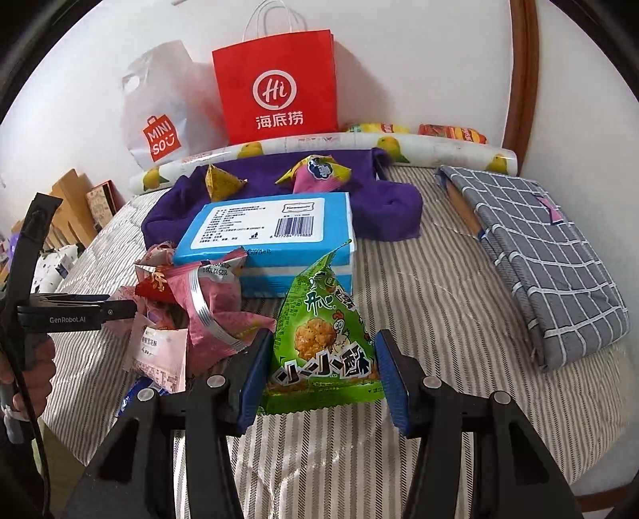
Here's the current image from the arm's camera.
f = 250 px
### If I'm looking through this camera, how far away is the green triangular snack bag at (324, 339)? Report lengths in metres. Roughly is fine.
Maybe 0.10 metres.

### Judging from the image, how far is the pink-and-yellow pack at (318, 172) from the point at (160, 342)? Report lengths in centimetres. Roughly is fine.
Roughly 25 centimetres in a straight line.

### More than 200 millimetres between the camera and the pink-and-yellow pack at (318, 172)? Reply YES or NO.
YES.

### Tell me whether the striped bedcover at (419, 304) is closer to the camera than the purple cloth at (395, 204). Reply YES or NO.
YES.

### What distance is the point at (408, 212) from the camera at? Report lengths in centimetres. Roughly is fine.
It's about 25 centimetres away.

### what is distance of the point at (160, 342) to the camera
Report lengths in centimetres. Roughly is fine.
Estimated at 15 centimetres.

